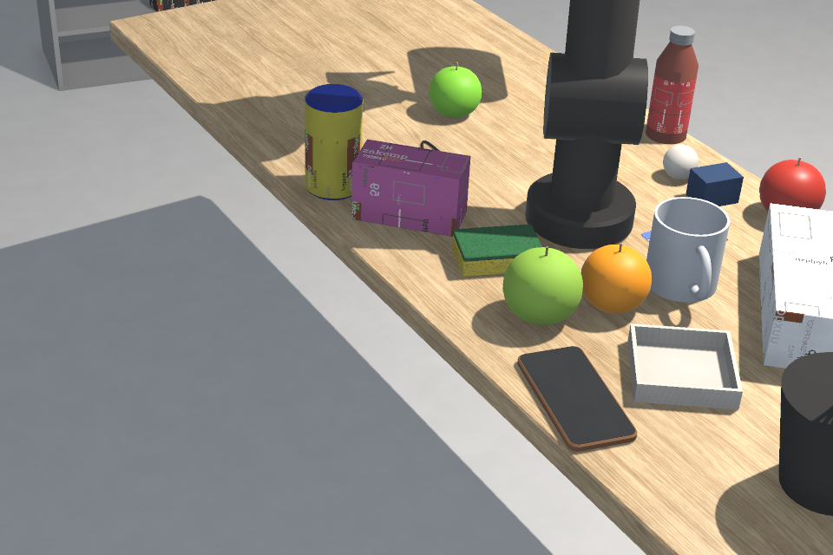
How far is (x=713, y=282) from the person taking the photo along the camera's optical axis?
56.99 inches

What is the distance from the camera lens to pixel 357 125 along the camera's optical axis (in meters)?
1.55

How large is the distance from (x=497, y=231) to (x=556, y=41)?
6.763ft

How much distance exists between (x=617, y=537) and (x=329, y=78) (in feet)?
2.60

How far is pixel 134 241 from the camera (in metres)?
2.62

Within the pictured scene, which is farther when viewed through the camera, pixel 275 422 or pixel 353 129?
pixel 275 422

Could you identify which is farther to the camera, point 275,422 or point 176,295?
point 176,295

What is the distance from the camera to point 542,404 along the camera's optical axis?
1290 mm

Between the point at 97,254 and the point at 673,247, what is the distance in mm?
1448

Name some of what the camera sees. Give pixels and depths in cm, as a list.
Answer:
- box (409, 187): 151.4 cm
- block (715, 184): 159.4 cm

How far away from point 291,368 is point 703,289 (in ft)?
3.46

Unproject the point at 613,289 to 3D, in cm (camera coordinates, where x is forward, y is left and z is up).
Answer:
(138.3, -20.0, -1.2)

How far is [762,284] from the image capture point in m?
1.46

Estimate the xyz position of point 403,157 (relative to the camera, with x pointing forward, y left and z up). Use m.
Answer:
(1.530, 0.014, 0.135)

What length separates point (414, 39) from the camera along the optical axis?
197.4cm

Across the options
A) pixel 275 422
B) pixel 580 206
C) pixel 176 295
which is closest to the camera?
pixel 580 206

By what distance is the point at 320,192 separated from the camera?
1.58m

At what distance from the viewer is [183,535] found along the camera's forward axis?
197.6 cm
